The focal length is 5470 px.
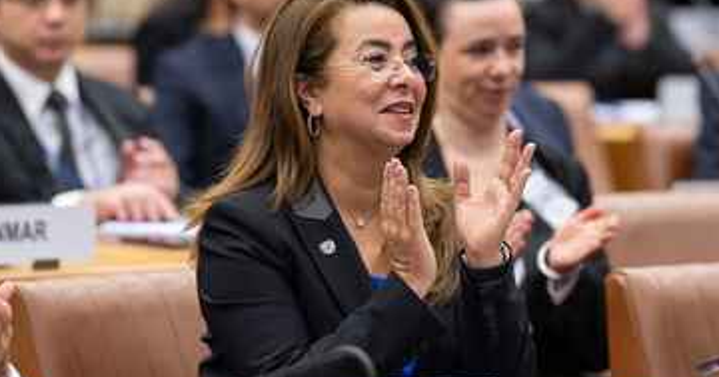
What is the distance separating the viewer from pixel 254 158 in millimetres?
8149

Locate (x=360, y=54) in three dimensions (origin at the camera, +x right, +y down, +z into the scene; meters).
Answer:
(0.00, -0.20, 8.11)

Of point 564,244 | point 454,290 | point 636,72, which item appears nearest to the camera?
point 454,290

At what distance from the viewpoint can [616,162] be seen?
48.6 feet

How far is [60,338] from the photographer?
26.7 ft

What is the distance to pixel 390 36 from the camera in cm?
817

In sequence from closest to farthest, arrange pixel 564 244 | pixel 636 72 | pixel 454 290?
pixel 454 290 → pixel 564 244 → pixel 636 72

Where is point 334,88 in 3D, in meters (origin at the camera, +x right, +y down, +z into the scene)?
(-0.04, -0.15, 8.09)

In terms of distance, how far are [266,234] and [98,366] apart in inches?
20.2

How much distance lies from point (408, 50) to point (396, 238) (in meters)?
0.72

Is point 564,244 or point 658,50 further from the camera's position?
point 658,50

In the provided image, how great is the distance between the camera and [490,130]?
34.9 ft

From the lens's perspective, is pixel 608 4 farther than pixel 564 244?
Yes

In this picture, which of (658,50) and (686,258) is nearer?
(686,258)

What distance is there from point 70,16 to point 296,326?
4.79 meters

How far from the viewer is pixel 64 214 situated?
993 cm

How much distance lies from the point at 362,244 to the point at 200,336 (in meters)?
0.48

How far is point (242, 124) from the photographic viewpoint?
44.1 feet

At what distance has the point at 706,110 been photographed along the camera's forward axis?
1366 cm

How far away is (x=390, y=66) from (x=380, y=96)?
10 centimetres

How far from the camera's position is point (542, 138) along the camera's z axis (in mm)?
11109

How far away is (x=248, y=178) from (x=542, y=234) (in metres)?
2.19

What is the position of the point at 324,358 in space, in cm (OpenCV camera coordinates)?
(-5, 23, 726)
